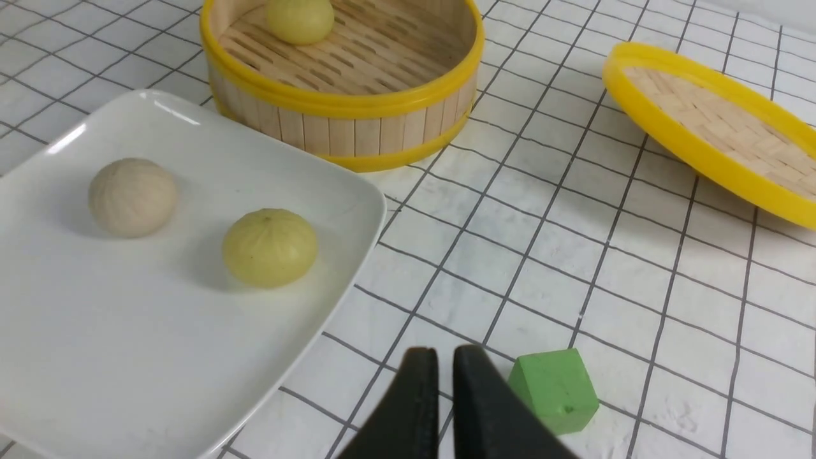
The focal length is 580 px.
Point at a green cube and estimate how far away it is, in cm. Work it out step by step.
Location: (554, 388)
Opposite edges: (537, 353), (573, 433)
Size in pixels = sqrt((573 - 537)^2 + (433 - 353)^2) = 88 px
Real size ≈ 4.9 cm
Depth = focal length * real size / size in pixels = 580 * 4.9 / 88 = 32.3 cm
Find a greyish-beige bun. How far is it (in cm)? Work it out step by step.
Location: (132, 196)
Opposite edges: (133, 157), (133, 237)
Size in pixels = 237 - 157 = 80 px
Real size ≈ 5.0 cm
Depth = focal length * real size / size in pixels = 580 * 5.0 / 80 = 36.2 cm
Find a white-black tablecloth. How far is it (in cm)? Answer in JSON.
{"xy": [574, 242], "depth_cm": 42.1}
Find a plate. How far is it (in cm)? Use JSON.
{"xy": [196, 331], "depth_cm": 33.9}
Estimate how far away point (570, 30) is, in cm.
61.7
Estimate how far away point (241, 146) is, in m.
0.431
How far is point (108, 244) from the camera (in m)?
0.373
